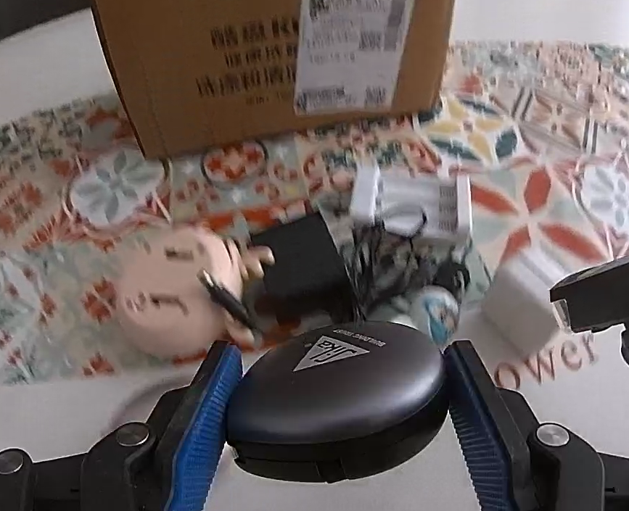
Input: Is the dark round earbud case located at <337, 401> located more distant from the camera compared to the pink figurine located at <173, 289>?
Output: no
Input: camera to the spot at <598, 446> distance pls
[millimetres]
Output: 184 mm
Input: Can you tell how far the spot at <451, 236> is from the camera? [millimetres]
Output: 257 mm
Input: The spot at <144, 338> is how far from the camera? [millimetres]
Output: 209 mm
